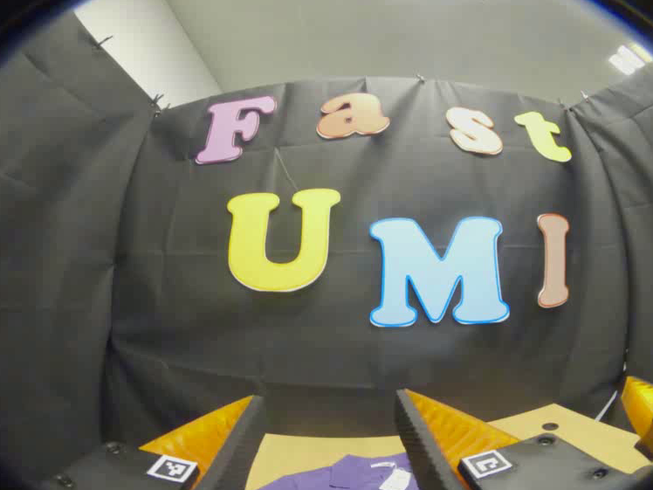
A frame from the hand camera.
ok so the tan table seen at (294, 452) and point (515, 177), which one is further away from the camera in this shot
Point (515, 177) is farther.

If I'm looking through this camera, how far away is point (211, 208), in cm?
It's about 92.3 cm away.

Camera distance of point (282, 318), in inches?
It's roughly 30.3 in from the lens.

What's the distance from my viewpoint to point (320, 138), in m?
0.982 m from the camera.

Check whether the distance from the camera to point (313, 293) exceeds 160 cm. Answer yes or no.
no

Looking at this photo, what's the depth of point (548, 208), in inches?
Roughly 30.2 in.

